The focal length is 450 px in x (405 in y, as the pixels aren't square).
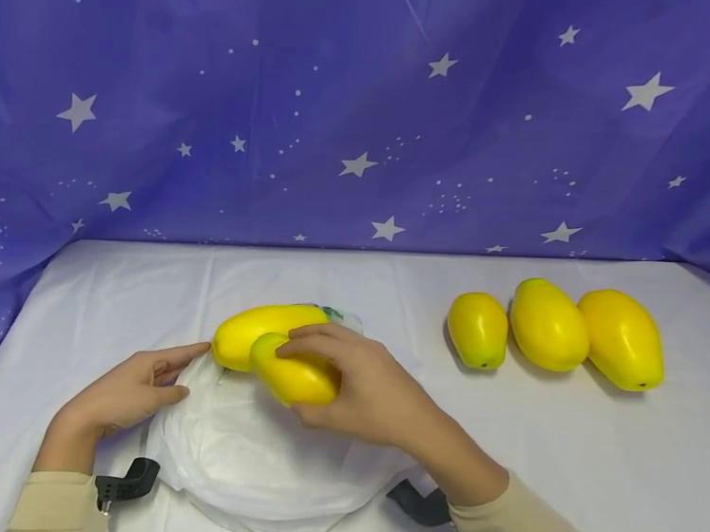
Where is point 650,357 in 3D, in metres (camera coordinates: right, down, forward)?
(0.332, 0.117, 0.548)

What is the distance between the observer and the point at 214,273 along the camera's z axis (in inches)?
25.05

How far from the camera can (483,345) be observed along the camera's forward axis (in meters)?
0.55

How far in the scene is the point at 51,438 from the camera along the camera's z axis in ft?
1.13

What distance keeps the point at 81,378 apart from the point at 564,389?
1.909 feet

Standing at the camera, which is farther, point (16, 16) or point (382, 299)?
point (382, 299)

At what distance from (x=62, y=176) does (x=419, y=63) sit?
0.41 m

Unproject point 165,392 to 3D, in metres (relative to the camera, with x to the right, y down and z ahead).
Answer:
(-0.190, 0.142, 0.422)

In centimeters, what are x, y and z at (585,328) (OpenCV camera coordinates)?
(27.1, 8.4, 56.7)

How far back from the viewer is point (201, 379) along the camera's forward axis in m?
0.49

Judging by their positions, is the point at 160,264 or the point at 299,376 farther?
the point at 160,264

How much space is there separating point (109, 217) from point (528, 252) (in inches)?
24.89

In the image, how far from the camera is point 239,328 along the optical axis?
0.49 m

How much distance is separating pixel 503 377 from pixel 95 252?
593 millimetres

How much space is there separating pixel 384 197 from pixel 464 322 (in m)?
0.21

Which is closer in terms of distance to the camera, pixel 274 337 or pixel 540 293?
pixel 274 337

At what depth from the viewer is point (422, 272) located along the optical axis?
68.7 centimetres

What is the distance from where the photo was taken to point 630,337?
56.1 cm

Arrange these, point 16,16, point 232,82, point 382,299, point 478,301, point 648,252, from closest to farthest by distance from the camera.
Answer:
1. point 16,16
2. point 232,82
3. point 478,301
4. point 382,299
5. point 648,252

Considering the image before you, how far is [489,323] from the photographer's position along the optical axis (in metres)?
0.56

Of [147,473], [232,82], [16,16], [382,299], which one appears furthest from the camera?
[382,299]

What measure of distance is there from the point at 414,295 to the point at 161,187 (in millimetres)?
391

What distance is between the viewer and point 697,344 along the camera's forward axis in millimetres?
642
